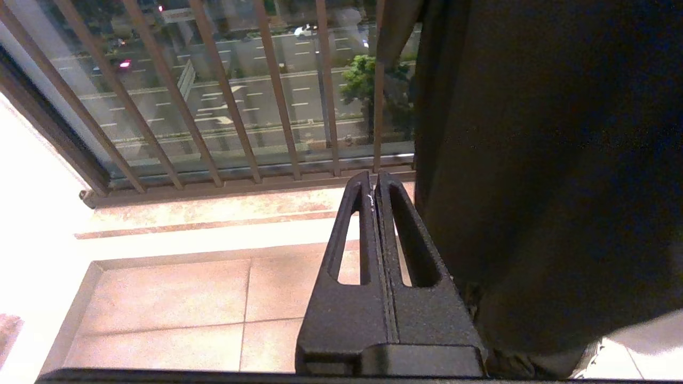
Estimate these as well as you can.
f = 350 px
Give me the depth of the point at [233, 63].
=> Approximately 85.2 cm.
Which object, the point at [31, 211] or the point at [195, 310], has more distance to the camera?
=> The point at [195, 310].
From the camera, how far is the point at [298, 254]?
=> Approximately 134.0 cm.
What's the camera's distance to the point at [279, 267]?
=> Approximately 132.0 cm.
Tell me if the point at [78, 196] is nearer to the camera than 300 cm. Return a boolean.
=> True
